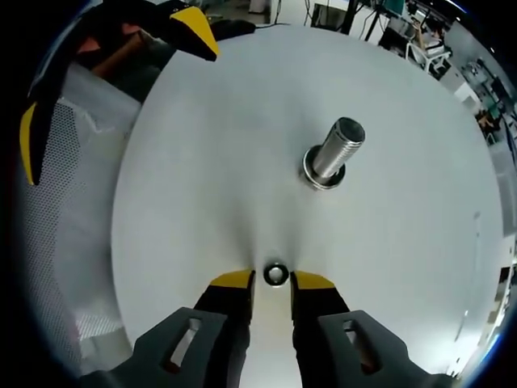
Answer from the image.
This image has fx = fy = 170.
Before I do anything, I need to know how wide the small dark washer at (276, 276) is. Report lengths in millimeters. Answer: Around 19 mm across.
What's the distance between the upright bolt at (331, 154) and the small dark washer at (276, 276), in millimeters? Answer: They're about 94 mm apart.
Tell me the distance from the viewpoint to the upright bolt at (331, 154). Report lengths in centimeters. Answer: Depth: 9.4 cm.
